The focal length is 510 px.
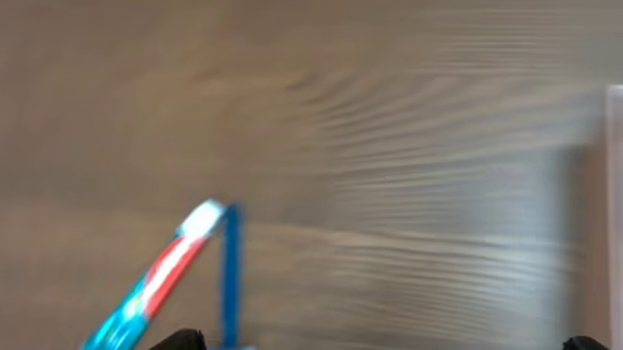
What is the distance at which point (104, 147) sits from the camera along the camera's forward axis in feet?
1.495

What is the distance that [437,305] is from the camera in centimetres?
34.7

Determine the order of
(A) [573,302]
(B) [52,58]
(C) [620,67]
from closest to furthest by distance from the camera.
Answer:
1. (A) [573,302]
2. (C) [620,67]
3. (B) [52,58]

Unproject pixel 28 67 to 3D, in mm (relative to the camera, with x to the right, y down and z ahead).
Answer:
(-251, -97, 498)

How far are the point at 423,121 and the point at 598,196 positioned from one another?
13.6 centimetres

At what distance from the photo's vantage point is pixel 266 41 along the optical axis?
0.432m

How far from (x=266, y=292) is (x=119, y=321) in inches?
4.39

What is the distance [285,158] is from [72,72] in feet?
0.717

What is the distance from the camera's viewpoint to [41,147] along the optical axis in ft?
1.557

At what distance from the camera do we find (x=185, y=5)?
46.4 cm

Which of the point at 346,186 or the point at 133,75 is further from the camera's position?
the point at 133,75

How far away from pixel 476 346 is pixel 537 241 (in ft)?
0.274

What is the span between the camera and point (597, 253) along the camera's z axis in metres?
0.321

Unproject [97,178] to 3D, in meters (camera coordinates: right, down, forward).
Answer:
(-0.174, 0.003, 0.451)

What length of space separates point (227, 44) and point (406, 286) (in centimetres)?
24.9

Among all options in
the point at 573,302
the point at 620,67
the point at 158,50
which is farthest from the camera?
the point at 158,50

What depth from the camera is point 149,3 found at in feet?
1.559

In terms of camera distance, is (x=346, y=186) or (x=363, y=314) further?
(x=346, y=186)

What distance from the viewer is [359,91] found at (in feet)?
1.307

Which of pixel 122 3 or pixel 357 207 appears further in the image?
pixel 122 3

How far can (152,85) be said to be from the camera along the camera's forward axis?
45.5cm

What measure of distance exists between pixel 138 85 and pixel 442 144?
26.4 centimetres

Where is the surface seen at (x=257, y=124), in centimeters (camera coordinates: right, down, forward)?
(-4.1, -4.1, 41.8)
